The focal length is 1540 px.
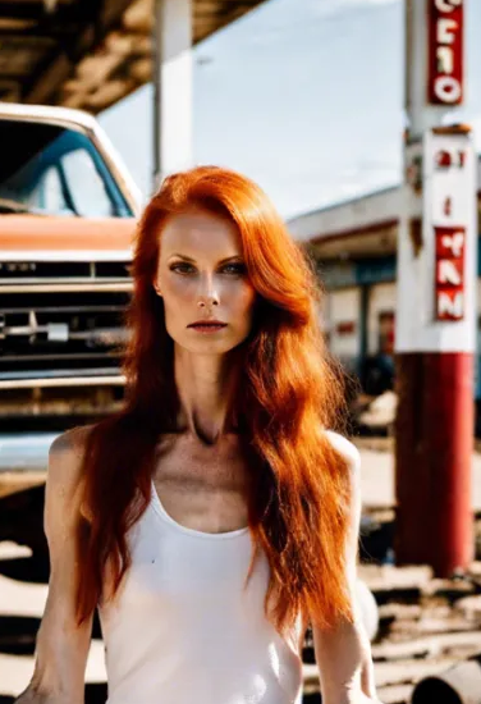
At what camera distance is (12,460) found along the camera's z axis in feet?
17.5

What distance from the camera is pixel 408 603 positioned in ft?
24.2

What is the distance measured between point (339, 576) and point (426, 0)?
5.71m

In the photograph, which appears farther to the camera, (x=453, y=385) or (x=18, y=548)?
(x=18, y=548)

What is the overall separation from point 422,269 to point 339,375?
16.3ft

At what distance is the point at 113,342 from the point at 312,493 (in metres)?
2.69

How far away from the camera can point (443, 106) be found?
824cm

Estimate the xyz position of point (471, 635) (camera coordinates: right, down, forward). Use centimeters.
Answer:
(101, 123, 665)

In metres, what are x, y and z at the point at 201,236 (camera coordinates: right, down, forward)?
(-0.07, -0.22, 2.97)

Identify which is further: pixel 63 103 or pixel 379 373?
pixel 379 373

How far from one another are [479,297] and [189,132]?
2252cm

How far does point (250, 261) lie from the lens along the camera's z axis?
298 centimetres

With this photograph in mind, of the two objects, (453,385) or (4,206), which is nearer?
(4,206)

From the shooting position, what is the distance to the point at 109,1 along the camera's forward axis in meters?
13.5

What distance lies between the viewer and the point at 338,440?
316 centimetres

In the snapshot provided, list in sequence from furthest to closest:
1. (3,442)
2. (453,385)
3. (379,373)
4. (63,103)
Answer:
1. (379,373)
2. (63,103)
3. (453,385)
4. (3,442)

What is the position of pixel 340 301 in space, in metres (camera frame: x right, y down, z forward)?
(2.77, -1.38, 43.00)

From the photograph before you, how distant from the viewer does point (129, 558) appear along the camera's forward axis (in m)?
2.94

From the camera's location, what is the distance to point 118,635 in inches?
116

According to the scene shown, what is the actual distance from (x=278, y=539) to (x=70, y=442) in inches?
18.5

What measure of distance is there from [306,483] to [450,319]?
5.22m

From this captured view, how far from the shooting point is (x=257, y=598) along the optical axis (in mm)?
2926

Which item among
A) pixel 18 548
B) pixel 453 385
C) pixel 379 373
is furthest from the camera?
pixel 379 373
